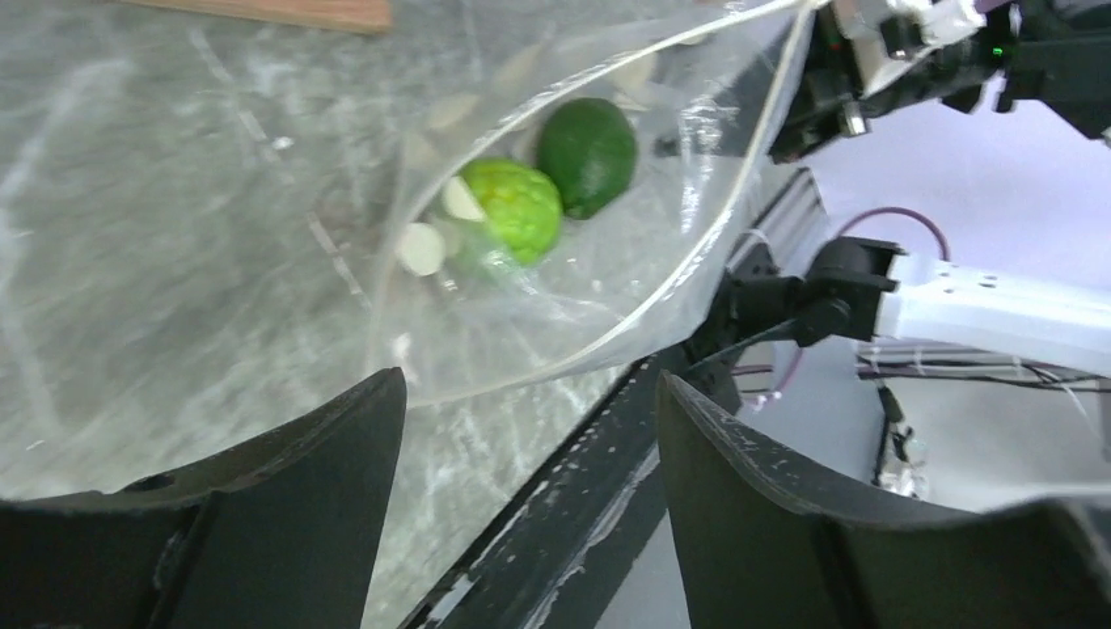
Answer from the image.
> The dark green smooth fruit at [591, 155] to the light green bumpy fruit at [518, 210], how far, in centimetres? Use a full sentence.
The dark green smooth fruit at [591, 155] and the light green bumpy fruit at [518, 210] sit about 7.0 cm from each other.
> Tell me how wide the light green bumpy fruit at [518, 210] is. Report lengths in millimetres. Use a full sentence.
The real-world width of the light green bumpy fruit at [518, 210] is close to 63 mm.
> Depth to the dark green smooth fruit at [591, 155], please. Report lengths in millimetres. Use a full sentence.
The z-distance from the camera to the dark green smooth fruit at [591, 155] is 347 mm.
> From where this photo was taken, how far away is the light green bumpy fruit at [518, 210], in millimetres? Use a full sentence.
The distance from the camera to the light green bumpy fruit at [518, 210] is 309 mm.
